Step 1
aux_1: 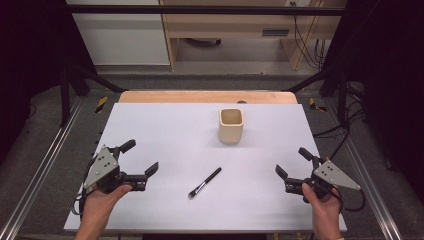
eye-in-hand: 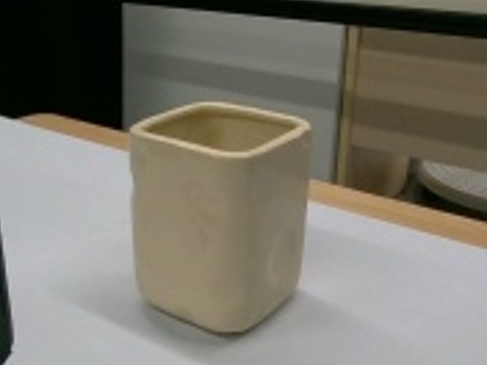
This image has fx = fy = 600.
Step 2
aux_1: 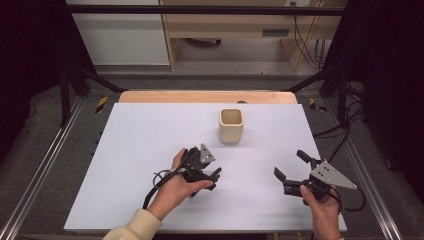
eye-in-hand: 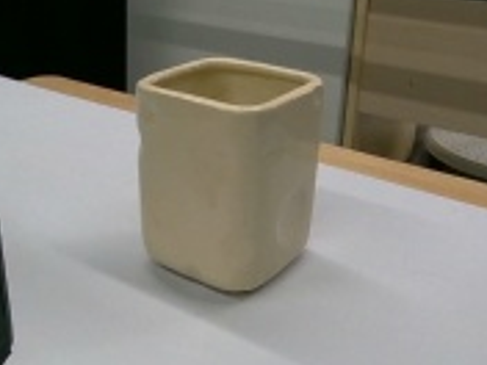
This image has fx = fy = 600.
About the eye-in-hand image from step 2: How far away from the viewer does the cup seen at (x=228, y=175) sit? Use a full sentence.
The photo places the cup seen at (x=228, y=175) at a depth of 0.286 meters.
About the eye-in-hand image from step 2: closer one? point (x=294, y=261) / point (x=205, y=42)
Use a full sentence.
For point (x=294, y=261) versus point (x=205, y=42), closer to the camera is point (x=294, y=261).
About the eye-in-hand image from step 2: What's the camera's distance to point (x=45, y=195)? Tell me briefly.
The camera is separated from point (x=45, y=195) by 0.427 meters.
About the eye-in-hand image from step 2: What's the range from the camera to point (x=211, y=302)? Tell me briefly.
The camera is separated from point (x=211, y=302) by 0.315 meters.
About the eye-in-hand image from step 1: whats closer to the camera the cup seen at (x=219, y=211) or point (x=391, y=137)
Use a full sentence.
Between the cup seen at (x=219, y=211) and point (x=391, y=137), the one more in the foreground is the cup seen at (x=219, y=211).
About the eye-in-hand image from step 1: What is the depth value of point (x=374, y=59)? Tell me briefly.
Along the camera's viewing axis, point (x=374, y=59) is 1.532 meters out.
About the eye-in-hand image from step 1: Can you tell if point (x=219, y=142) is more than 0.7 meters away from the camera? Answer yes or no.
no
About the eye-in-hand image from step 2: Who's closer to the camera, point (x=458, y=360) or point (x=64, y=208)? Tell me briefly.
Depth-wise, of point (x=458, y=360) and point (x=64, y=208), the nearer is point (x=458, y=360).
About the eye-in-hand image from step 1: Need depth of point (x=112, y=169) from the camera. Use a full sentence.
Seen from the camera, point (x=112, y=169) lies at a depth of 0.561 meters.
